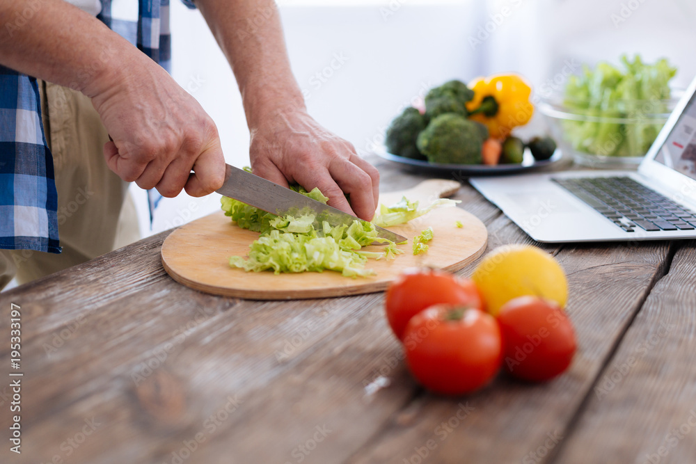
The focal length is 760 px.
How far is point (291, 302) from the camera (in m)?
0.692
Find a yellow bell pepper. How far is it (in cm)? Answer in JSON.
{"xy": [500, 103], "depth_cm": 115.9}
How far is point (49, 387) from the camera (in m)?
0.581
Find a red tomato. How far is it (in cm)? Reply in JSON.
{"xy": [453, 348], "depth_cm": 53.9}
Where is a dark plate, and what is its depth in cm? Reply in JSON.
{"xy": [472, 168], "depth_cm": 105.9}
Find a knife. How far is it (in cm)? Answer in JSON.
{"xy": [286, 202], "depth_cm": 80.2}
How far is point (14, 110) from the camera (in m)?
0.806
